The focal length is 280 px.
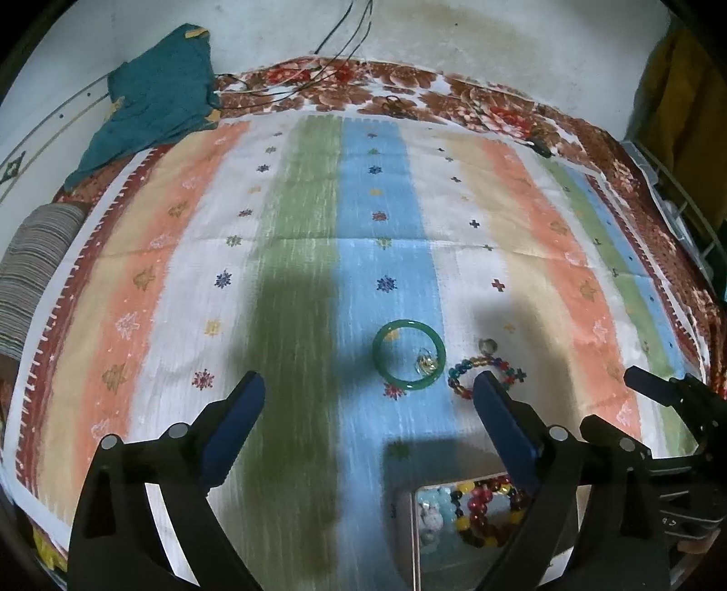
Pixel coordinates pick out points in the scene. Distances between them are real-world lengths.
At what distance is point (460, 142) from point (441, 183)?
0.208m

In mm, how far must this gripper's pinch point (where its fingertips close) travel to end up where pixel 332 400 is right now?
125

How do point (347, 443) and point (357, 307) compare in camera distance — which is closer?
point (347, 443)

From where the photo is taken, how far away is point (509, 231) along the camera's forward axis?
1.270 feet

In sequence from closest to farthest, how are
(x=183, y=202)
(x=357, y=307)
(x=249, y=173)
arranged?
(x=357, y=307)
(x=183, y=202)
(x=249, y=173)

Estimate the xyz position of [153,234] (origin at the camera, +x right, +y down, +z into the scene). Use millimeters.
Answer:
(-320, -98, 317)

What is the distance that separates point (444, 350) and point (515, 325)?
10.2 centimetres

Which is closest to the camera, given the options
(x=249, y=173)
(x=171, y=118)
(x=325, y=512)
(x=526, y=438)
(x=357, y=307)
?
(x=526, y=438)

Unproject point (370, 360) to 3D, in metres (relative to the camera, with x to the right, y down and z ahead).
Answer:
(0.002, 0.058, 0.265)

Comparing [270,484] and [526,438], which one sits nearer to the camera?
[526,438]

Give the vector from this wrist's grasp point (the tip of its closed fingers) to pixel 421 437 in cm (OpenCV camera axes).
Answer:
(4.9, 9.1, 10.0)

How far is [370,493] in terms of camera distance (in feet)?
0.643

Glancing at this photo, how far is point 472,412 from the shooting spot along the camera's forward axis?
246mm

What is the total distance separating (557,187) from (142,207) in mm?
863

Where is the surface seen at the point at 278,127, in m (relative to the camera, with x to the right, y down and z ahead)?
(-0.192, -0.368, 0.491)

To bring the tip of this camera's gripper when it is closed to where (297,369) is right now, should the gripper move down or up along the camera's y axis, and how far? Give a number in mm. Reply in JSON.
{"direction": "down", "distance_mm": 30}

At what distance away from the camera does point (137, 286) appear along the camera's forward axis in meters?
0.271

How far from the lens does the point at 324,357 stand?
260 mm

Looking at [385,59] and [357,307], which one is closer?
[357,307]

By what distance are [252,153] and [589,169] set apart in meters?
0.976

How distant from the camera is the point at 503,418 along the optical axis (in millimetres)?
85

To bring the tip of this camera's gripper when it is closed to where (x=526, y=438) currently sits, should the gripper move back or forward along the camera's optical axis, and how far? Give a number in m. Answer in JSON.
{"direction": "back", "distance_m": 0.062}

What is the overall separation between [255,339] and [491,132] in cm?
74.2

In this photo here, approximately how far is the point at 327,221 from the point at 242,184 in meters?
0.166

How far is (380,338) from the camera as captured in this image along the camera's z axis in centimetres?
27.9

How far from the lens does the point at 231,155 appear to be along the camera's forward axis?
428mm

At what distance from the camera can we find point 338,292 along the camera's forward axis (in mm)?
301
